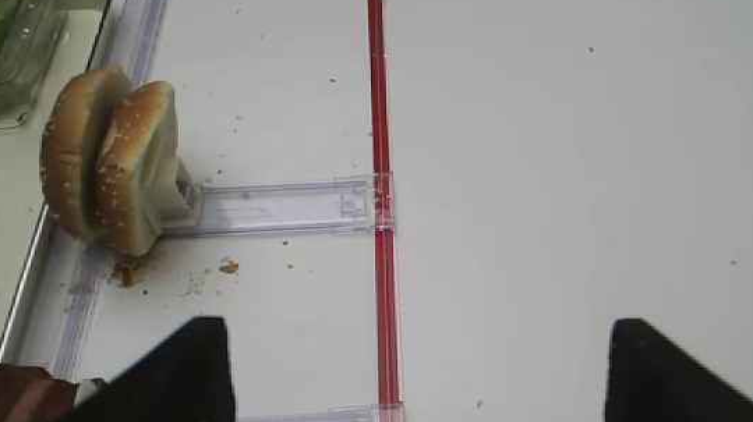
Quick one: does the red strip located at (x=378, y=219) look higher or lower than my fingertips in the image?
higher
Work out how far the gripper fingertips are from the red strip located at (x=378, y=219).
28.3 cm
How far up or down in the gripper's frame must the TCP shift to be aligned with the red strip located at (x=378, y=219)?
9.4 cm down
